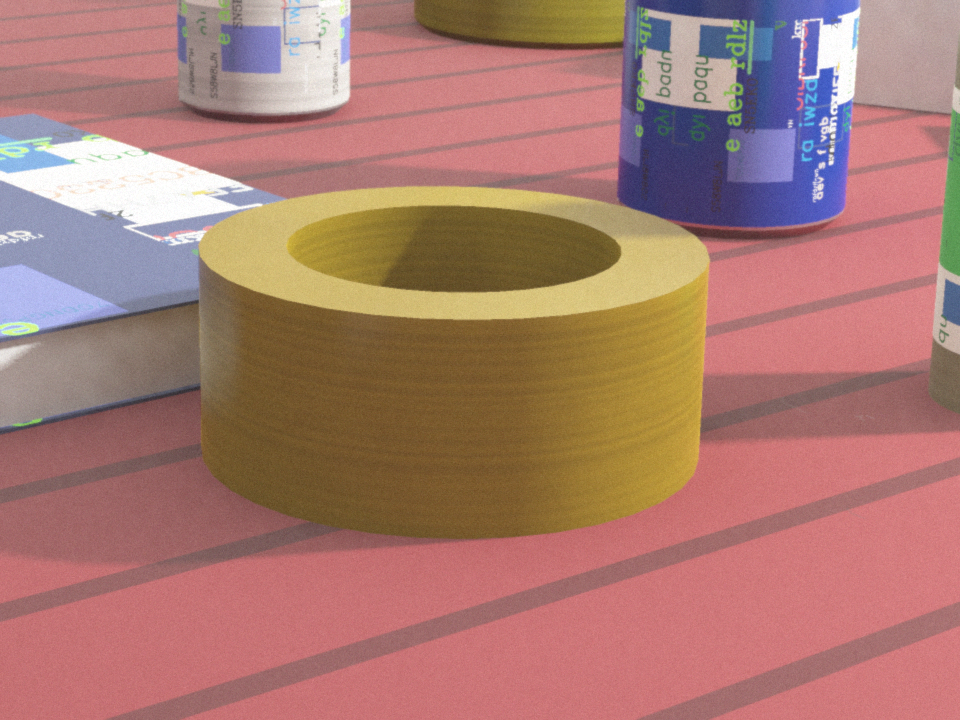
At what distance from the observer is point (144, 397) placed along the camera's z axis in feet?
1.848

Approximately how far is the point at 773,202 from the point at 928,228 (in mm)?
59

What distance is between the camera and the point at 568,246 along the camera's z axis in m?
0.552

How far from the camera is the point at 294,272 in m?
0.500

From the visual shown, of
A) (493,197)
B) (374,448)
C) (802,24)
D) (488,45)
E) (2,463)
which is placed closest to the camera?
(374,448)

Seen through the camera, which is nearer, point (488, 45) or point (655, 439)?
point (655, 439)

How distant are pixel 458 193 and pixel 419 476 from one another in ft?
0.371

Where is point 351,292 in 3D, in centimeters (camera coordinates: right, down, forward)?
(-2.7, -1.4, 48.6)

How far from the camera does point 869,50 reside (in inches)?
36.44

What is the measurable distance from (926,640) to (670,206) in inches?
11.93

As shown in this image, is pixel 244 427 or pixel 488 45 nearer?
pixel 244 427

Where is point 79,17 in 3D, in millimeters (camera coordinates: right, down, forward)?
(-189, -162, 1091)

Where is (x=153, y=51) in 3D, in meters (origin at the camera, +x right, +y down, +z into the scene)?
(-0.143, -0.135, 1.011)

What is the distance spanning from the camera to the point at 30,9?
110.9cm

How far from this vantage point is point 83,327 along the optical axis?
1.800 feet

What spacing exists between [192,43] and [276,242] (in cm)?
36.5

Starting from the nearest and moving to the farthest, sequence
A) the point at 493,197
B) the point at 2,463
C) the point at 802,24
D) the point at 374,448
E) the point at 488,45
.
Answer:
the point at 374,448 < the point at 2,463 < the point at 493,197 < the point at 802,24 < the point at 488,45

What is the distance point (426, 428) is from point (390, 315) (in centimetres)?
2.5

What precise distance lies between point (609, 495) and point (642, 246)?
0.214ft

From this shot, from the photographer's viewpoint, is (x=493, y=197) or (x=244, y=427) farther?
(x=493, y=197)

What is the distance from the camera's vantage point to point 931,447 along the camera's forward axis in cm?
54.5

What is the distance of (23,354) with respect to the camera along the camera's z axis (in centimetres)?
54.0

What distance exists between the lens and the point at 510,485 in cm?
48.2
